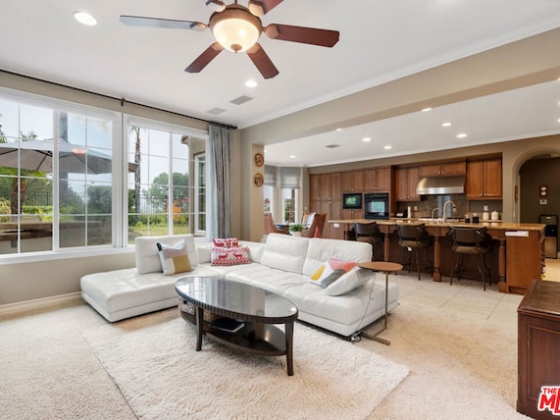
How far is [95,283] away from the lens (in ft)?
10.8

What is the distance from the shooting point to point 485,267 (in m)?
4.83

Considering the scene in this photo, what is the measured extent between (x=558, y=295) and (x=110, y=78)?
183 inches

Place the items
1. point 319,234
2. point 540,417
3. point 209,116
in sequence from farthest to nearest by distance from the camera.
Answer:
point 319,234, point 209,116, point 540,417

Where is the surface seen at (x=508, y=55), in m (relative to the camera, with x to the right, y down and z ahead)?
(2.03, -1.38, 2.66)

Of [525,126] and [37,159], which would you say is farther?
[525,126]

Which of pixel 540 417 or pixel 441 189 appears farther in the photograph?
pixel 441 189

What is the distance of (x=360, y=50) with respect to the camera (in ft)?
9.37

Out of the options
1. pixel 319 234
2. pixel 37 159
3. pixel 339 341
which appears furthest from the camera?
pixel 319 234

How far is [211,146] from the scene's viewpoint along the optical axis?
5088 millimetres

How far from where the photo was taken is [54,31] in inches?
99.9

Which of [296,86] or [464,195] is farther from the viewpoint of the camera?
[464,195]

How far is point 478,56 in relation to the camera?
281 cm

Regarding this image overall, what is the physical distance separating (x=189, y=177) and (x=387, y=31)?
368 centimetres

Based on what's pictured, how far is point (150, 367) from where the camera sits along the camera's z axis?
7.23ft

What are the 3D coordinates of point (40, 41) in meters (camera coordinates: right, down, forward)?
(-2.26, -1.59, 2.69)

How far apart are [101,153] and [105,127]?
0.39 metres

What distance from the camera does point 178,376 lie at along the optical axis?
2097 millimetres

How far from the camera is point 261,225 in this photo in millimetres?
5511

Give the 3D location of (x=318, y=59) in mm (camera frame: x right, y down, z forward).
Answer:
(394, -1559, 3036)

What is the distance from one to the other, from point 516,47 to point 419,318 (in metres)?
2.76

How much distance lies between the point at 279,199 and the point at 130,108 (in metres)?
6.16

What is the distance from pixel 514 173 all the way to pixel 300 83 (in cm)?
554
